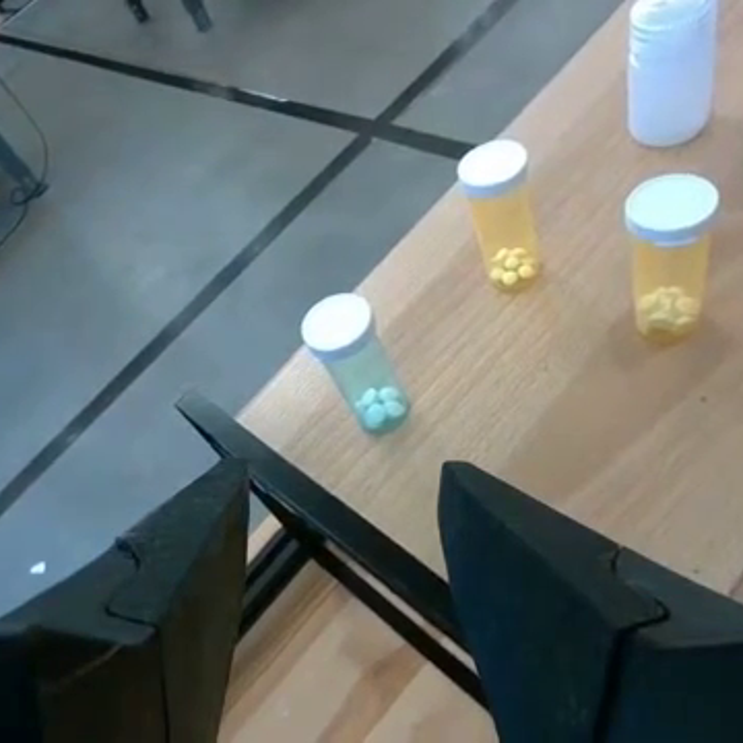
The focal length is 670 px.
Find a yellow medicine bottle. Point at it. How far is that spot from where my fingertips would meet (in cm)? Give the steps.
Where the fingertips would meet: at (357, 494), depth ≈ 11.0 cm
Yellow medicine bottle: at (494, 164), depth ≈ 25.7 cm
Ahead = object depth − fingertip depth = 25.7 − 11.0 = 14.7 cm
Right of the fingertips ≈ 6.7 cm
Down from the fingertips ≈ -10.1 cm
Straight-line distance = √(ahead² + right² + down²) = √(14.7² + 6.7² + (-10.1)²) = 19.1 cm
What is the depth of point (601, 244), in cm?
29.1
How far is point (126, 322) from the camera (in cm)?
206.4
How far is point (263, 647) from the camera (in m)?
0.398
